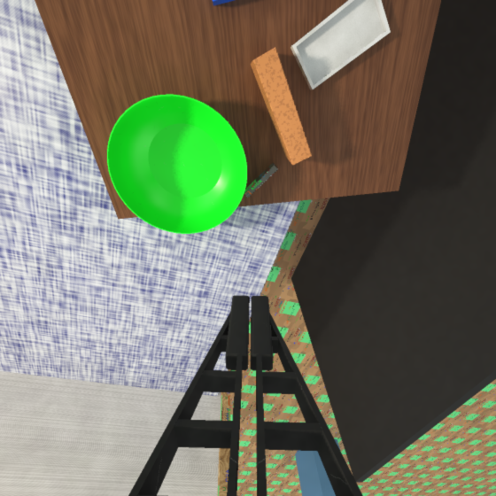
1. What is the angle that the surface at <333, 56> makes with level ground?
About 0 deg.
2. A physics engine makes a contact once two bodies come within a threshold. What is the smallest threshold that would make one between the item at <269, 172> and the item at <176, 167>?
About 1.6 cm.
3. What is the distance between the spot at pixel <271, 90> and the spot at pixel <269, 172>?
About 10.4 cm.
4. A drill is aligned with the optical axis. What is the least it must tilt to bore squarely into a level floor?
About 31 deg.
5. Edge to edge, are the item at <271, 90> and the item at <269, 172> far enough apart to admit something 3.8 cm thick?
No.
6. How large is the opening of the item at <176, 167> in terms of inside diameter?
About 16.8 cm.
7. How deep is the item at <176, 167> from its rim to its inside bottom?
About 5.3 cm.
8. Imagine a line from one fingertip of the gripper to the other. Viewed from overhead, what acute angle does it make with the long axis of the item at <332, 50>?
About 35 deg.
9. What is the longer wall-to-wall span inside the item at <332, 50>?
About 9.4 cm.
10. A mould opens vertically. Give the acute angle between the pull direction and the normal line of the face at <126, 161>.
About 54 deg.
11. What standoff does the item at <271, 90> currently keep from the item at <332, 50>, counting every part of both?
About 2.4 cm.
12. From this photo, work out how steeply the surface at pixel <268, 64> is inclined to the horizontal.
About 0 deg.
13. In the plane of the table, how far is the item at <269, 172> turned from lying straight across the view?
About 44 deg.
